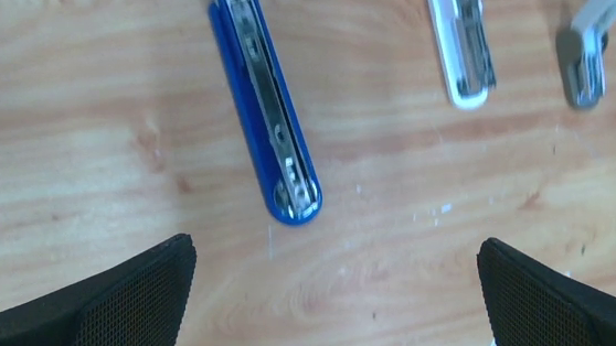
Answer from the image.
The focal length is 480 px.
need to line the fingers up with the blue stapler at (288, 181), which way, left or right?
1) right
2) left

2

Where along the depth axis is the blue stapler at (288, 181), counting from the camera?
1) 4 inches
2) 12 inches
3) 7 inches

2

